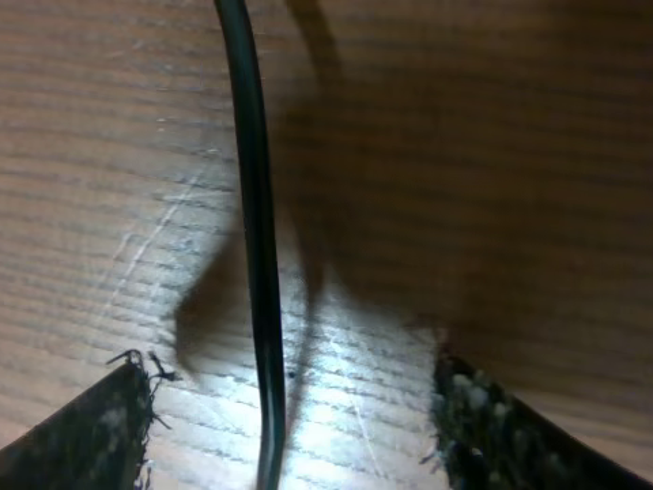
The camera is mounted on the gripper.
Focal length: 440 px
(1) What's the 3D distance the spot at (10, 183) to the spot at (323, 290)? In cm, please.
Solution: That's roughly 7.8cm.
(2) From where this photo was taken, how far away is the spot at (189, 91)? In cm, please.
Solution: 8.7cm or so.
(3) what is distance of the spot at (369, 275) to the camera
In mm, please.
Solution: It's about 95mm away.
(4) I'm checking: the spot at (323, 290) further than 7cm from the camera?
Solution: yes
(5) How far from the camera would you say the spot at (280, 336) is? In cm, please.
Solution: It's about 10.1cm away.
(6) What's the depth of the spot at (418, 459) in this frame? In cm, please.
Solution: Around 10.8cm.
